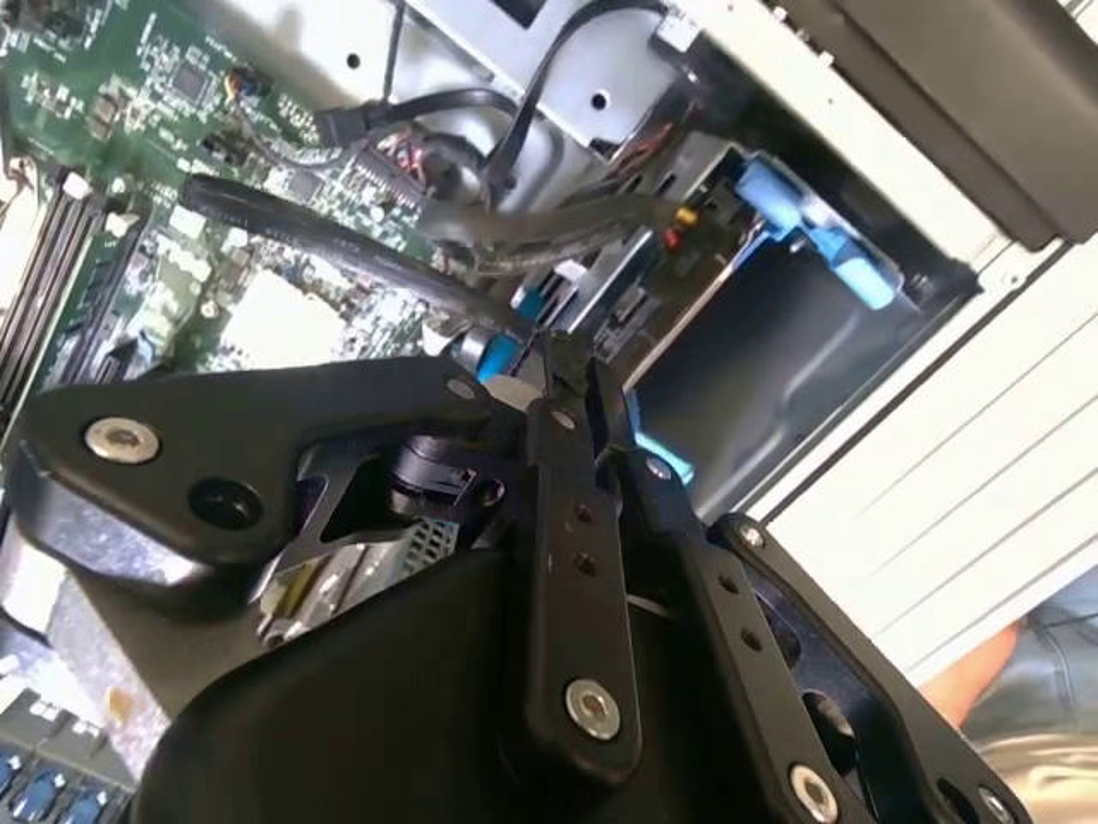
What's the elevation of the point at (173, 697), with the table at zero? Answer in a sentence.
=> The point at (173, 697) is 27.9 centimeters above the table.
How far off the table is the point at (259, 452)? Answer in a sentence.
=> Measured up from the table, the point at (259, 452) is at 25.5 centimeters.
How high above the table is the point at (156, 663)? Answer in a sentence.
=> Relative to the table, the height of the point at (156, 663) is 27.6 centimeters.
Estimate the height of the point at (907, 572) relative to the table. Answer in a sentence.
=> Measured up from the table, the point at (907, 572) is at 0.0 centimeters.
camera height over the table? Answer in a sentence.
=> The camera is 32.1 centimeters above the table.
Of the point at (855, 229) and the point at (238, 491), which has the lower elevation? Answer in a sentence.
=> Of the point at (855, 229) and the point at (238, 491), the point at (855, 229) is lower.
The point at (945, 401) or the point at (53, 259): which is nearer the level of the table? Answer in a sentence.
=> The one that's lower is the point at (945, 401).
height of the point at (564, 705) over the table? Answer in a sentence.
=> Relative to the table, the height of the point at (564, 705) is 27.6 centimeters.
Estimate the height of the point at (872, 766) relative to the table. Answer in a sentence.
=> The point at (872, 766) is 26.3 centimeters above the table.
